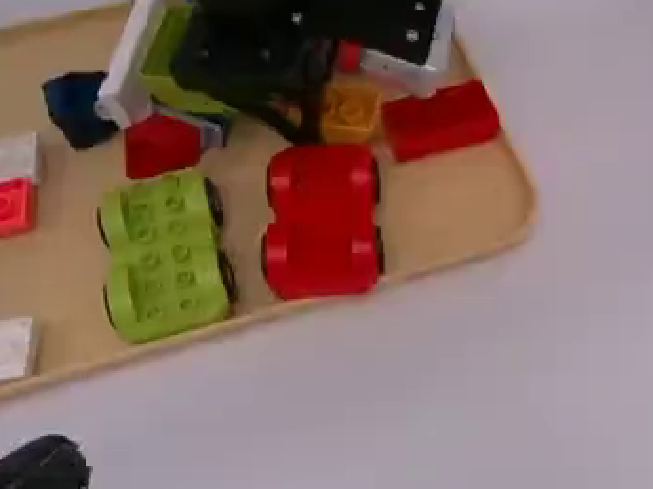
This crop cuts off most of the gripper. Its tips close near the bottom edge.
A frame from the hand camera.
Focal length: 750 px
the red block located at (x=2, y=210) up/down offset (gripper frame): Down: 112 mm.
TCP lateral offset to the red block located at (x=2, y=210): Left: 244 mm.
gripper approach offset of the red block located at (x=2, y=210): 298 mm.
